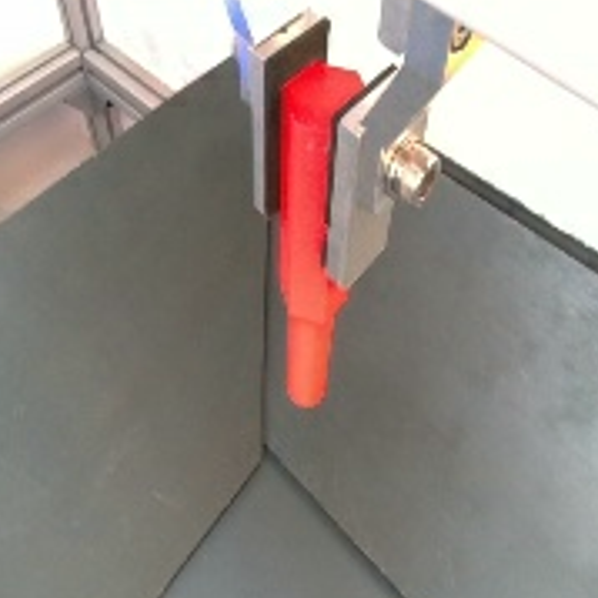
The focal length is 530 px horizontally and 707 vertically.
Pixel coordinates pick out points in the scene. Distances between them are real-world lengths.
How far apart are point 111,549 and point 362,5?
382mm

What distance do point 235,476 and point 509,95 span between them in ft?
0.991

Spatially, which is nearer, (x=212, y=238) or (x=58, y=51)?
(x=212, y=238)

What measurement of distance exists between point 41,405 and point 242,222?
0.170 meters

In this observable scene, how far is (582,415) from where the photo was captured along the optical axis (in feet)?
1.021

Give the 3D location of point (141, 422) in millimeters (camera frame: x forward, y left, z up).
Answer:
(345, 105, -62)

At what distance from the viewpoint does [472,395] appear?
1.114 feet

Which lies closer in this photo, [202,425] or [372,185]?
[372,185]

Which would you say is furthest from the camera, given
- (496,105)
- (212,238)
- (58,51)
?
(58,51)

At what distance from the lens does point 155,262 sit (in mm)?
356

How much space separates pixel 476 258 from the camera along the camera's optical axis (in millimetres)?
343

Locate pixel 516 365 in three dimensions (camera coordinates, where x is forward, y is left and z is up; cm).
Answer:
(32.9, -13.6, -3.1)

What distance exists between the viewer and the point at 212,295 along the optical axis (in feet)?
1.250

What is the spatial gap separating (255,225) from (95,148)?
552 mm

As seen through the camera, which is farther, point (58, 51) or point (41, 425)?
point (58, 51)

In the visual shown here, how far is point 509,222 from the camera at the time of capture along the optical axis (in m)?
0.334

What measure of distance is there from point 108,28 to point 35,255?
1.708 ft

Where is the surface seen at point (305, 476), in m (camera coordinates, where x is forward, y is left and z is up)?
(0.389, -0.005, -0.100)

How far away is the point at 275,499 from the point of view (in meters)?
0.393

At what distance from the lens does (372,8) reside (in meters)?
0.458

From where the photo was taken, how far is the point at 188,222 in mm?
371

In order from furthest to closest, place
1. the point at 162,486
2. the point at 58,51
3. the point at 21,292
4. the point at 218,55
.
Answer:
1. the point at 58,51
2. the point at 218,55
3. the point at 162,486
4. the point at 21,292

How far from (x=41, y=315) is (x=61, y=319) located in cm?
1.2
